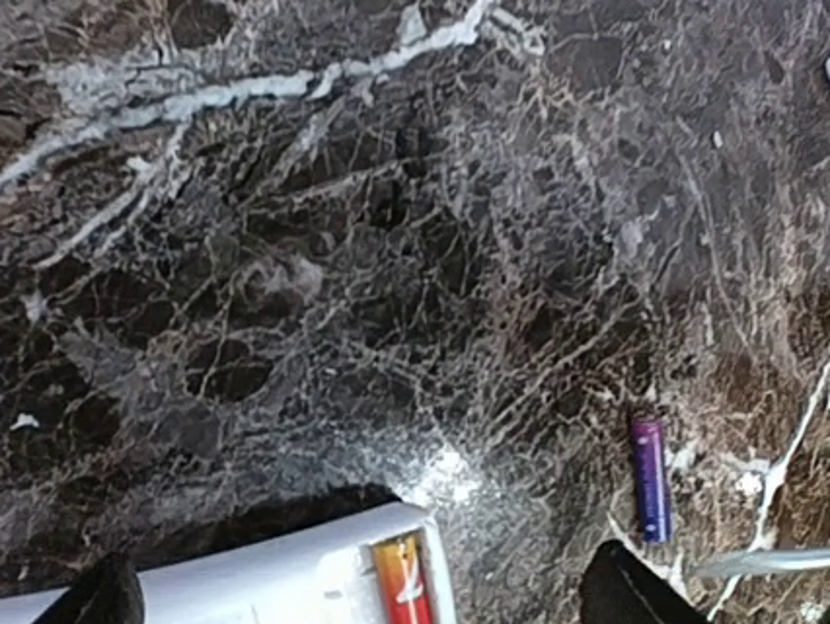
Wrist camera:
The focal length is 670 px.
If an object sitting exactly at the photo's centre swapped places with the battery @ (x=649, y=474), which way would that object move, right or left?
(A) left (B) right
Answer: B
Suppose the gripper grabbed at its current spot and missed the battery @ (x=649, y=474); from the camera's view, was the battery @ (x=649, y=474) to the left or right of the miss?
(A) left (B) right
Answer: B
